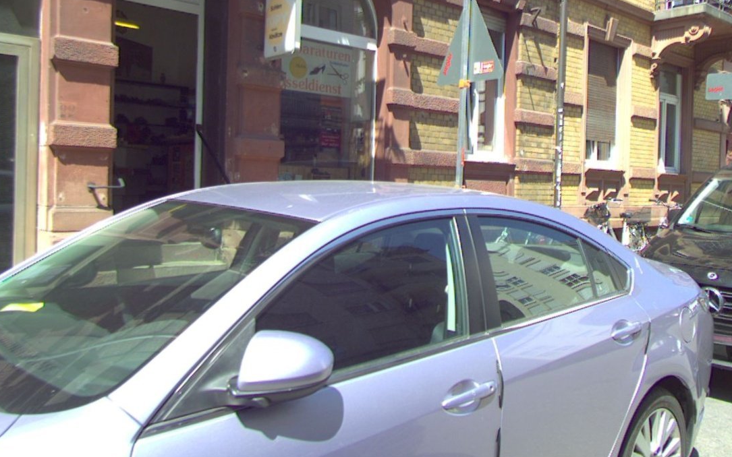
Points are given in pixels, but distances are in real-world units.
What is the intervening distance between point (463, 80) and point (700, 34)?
5.40 meters

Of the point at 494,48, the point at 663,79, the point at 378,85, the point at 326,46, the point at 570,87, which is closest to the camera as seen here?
the point at 378,85

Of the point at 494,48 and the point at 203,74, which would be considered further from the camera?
the point at 494,48

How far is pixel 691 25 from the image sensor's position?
11322 mm

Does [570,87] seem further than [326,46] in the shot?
Yes

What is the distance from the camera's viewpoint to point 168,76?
22.8 ft

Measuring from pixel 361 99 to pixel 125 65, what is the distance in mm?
5600

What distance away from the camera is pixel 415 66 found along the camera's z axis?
5855mm

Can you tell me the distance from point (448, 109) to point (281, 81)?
7.33ft

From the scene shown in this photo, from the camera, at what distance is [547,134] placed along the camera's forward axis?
32.9 feet

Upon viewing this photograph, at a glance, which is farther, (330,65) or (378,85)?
(330,65)

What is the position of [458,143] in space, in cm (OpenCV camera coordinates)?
(130, -117, 941)

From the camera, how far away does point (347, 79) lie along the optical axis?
26.5ft

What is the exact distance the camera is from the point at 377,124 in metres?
7.81

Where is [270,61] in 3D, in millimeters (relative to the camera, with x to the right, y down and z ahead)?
(-1125, -1890, 7765)

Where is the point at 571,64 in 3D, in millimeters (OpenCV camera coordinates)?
(3244, -2509, 10507)

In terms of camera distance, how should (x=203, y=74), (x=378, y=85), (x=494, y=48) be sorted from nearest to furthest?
(x=203, y=74) → (x=378, y=85) → (x=494, y=48)

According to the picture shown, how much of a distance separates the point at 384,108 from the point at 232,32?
212cm

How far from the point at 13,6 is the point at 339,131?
381cm

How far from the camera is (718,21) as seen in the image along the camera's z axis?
1214 centimetres

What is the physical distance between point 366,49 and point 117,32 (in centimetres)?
573

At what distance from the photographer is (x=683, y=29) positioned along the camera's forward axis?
38.7 ft

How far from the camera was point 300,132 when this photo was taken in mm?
8462
